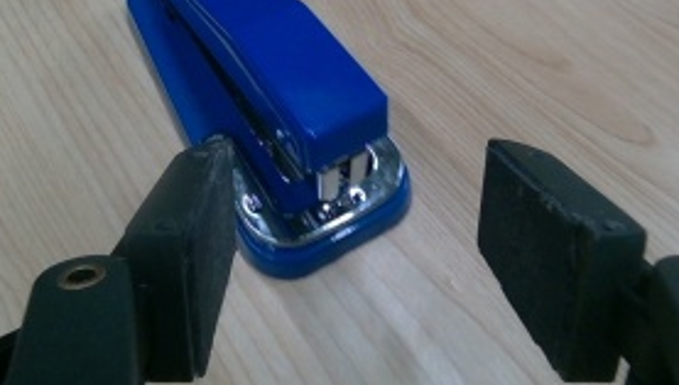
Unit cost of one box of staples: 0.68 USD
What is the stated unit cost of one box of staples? The stated unit cost is 0.68 USD.
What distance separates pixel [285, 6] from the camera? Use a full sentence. Pixel [285, 6] has a depth from the camera of 0.14 m.
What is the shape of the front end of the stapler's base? The front end of the base is rounded.
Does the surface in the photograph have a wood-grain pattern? Yes, the surface displays a visible wood-grain pattern.
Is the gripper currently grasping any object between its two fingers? No, the gripper's fingers are open and nothing is grasped between them.
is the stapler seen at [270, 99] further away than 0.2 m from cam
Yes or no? no
